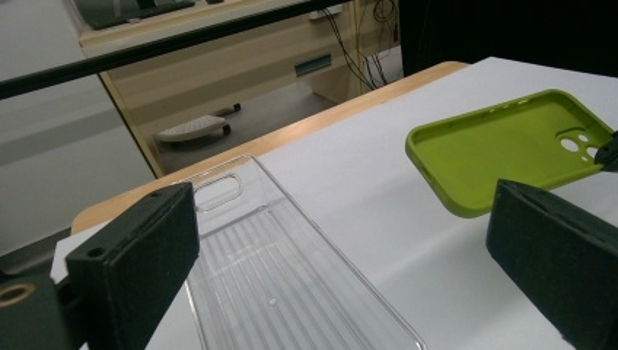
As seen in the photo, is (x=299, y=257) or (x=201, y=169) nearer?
(x=299, y=257)

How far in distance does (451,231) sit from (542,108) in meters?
0.130

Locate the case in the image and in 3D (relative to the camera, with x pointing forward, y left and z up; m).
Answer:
(510, 146), at (0.234, -0.151, 0.020)

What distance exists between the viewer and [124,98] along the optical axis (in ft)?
4.157

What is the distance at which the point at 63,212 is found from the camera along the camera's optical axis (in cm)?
130.9

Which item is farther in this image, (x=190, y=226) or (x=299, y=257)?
(x=299, y=257)

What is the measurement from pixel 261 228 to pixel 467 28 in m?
1.551

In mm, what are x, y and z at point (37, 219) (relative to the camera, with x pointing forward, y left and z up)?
(1270, 1103, -187)

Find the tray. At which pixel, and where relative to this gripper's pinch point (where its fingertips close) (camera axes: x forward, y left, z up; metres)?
(292, 285), offset (0.168, 0.025, -0.093)

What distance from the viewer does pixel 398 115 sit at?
507 millimetres

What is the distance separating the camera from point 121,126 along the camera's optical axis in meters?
1.274

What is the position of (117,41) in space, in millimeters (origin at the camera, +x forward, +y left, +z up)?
(1137, 696, 480)

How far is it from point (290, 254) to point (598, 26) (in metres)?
1.310

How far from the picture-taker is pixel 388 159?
16.33 inches

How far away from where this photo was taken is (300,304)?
0.865 ft

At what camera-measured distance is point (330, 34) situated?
1.563 metres

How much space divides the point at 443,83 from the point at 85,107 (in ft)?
4.125

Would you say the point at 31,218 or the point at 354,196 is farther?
the point at 31,218

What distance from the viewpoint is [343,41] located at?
5.299 feet
